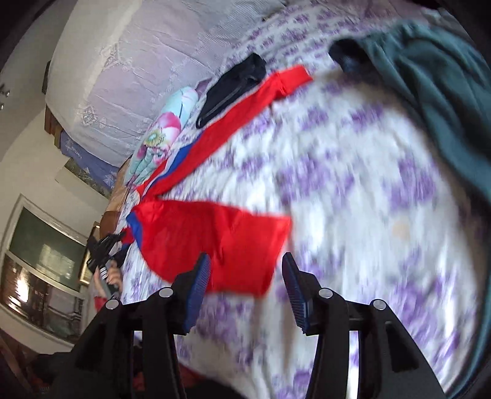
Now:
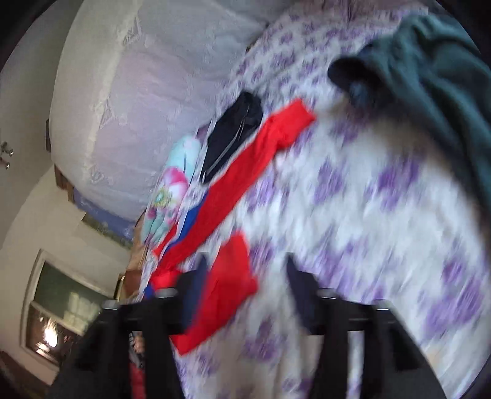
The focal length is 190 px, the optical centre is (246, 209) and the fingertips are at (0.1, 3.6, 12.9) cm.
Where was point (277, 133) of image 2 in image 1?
[278, 84]
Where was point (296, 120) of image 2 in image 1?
[297, 78]
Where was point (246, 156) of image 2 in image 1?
[246, 102]
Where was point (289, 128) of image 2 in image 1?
[289, 83]
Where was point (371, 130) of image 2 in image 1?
[354, 88]
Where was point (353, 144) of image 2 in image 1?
[338, 97]
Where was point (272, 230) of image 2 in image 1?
[264, 149]
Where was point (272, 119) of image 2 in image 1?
[275, 75]
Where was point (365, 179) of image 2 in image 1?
[343, 115]
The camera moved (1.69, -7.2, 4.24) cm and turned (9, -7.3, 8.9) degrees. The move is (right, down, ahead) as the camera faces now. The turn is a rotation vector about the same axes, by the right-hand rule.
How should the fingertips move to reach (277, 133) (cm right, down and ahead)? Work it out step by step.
Same point in image 1: (278, 84)
Lens distortion: too large to triangulate
Depth by eye ≈ 27.2 cm
Right of the camera ≈ 4.7 cm
Down from the camera ≈ -11.7 cm
From the fingertips = (right, down, depth) - fingertips = (4.7, -11.7, 27.2) - (0.1, 3.6, 12.9) = (4.6, -15.3, 14.3) cm
Between the fingers? no
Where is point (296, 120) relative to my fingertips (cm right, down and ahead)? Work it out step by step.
Same point in image 1: (297, 78)
Lens distortion: too large to triangulate
Depth by eye ≈ 25.7 cm
Right of the camera ≈ 7.6 cm
Down from the camera ≈ -13.4 cm
From the fingertips = (right, down, depth) - fingertips = (7.6, -13.4, 25.7) - (0.1, 3.6, 12.9) = (7.5, -17.0, 12.8) cm
Between the fingers? no
